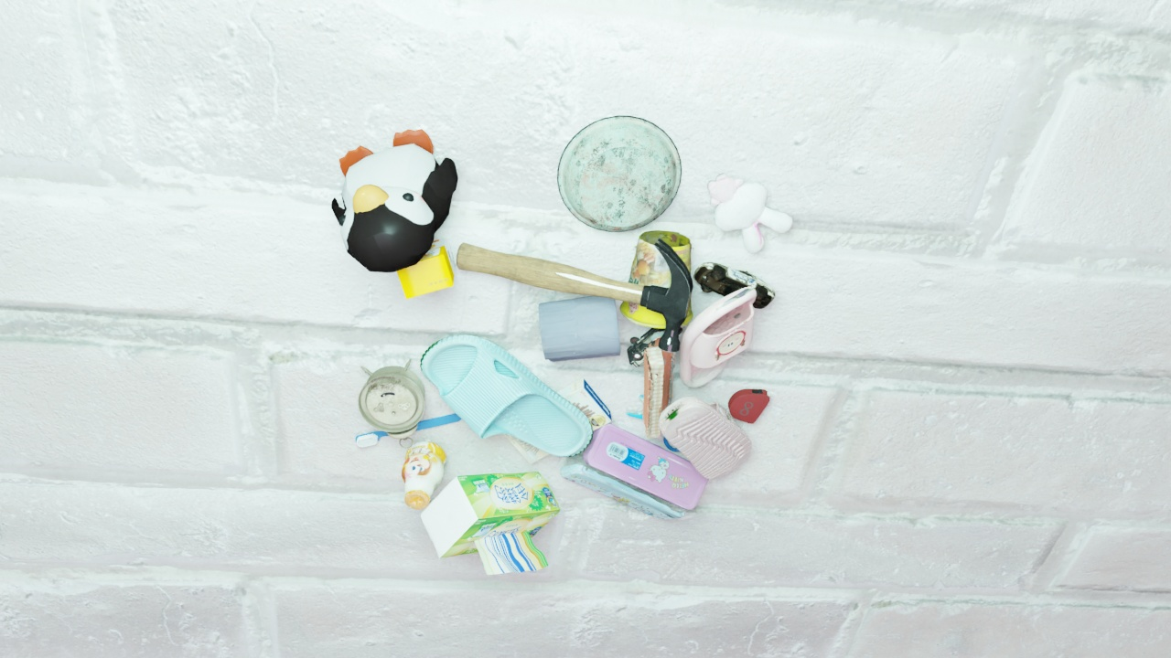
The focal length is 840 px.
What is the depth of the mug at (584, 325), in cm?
115.6
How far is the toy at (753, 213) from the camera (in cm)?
107.9
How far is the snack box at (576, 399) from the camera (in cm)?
126.6
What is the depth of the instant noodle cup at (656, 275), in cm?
110.1
